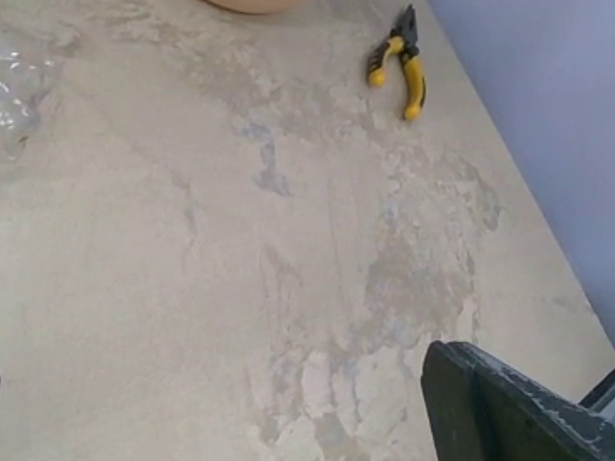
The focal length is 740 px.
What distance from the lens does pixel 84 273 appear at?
36.4 centimetres

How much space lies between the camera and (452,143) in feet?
2.248

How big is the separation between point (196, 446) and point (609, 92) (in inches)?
22.36

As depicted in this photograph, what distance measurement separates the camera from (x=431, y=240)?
591mm

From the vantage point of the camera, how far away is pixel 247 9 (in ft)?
1.765

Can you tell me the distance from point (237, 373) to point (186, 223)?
91 mm

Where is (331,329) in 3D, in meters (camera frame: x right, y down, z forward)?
(0.014, 0.063, 0.470)

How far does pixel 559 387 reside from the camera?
24.72 inches

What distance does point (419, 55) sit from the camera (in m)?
0.718

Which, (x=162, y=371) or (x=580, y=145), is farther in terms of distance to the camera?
(x=580, y=145)

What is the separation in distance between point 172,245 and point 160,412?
3.78 inches

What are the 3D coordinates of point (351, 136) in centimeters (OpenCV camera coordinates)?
(3.3, -7.3, 57.7)

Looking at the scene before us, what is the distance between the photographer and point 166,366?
374 millimetres

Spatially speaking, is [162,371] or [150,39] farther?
[150,39]

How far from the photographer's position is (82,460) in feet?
1.060

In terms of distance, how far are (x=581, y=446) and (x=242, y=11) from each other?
48.8 centimetres

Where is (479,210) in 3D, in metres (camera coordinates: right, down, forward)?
(0.152, -0.018, 0.665)

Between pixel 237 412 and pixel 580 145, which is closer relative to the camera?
pixel 237 412

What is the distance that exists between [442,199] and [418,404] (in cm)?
19.9

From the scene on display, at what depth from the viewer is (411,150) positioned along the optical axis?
2.068 ft

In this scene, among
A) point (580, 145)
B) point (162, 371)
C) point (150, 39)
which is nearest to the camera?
point (162, 371)

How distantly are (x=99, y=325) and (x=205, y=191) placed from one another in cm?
12.0

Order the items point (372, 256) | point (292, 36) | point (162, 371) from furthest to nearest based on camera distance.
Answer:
1. point (292, 36)
2. point (372, 256)
3. point (162, 371)
